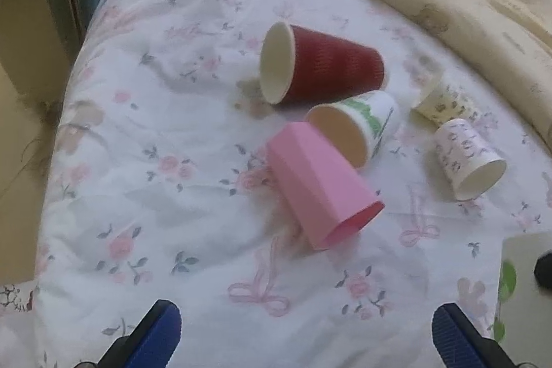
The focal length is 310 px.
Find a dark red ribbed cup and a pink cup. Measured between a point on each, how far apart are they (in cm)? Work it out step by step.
Dark red ribbed cup: pixel (304, 64), depth ≈ 25.8 cm
Pink cup: pixel (330, 199), depth ≈ 21.9 cm
Offset in the image plane ≈ 12.7 cm
Depth offset = 25.8 - 21.9 = 3.9 cm
Distance = √(offset in the image plane² + depth offset²) = √(12.7² + 3.9²) = 13.3 cm
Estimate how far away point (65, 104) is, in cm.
25.3
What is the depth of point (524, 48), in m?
0.40
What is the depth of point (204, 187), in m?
0.26
